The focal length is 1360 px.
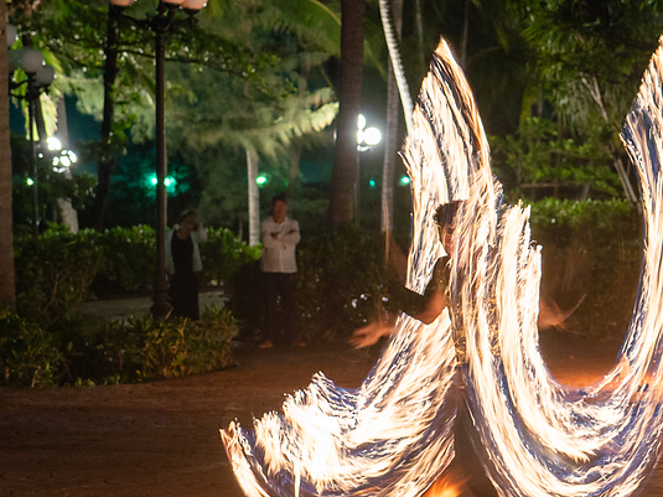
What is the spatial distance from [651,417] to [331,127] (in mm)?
47975

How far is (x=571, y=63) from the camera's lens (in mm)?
24674

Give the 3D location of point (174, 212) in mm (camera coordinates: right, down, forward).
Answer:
(-6223, -1419, 54751)

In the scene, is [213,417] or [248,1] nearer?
[213,417]

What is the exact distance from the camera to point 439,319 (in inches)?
307

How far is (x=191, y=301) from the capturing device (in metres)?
18.7

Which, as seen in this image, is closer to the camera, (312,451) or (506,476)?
(506,476)

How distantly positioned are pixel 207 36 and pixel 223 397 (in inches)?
525

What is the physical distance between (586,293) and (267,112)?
3380 centimetres

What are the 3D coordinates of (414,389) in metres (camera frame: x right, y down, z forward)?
(0.55, 0.93, 8.97)

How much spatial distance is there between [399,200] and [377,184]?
9.02 feet

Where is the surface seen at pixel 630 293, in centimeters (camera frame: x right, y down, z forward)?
(431, 64, 1945)

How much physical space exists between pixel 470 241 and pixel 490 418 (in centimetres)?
95

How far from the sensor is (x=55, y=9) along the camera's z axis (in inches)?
1276

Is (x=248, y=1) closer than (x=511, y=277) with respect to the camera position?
No

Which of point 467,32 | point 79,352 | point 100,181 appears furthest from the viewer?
point 467,32

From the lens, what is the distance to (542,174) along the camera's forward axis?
4285 centimetres

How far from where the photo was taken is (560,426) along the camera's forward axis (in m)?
9.68

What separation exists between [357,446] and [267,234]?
9213 millimetres

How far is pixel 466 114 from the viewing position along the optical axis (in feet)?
29.7

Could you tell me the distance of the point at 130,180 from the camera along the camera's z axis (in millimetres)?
56106

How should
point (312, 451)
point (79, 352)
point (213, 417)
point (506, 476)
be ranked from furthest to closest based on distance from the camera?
point (79, 352)
point (213, 417)
point (312, 451)
point (506, 476)

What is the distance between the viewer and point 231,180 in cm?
5575
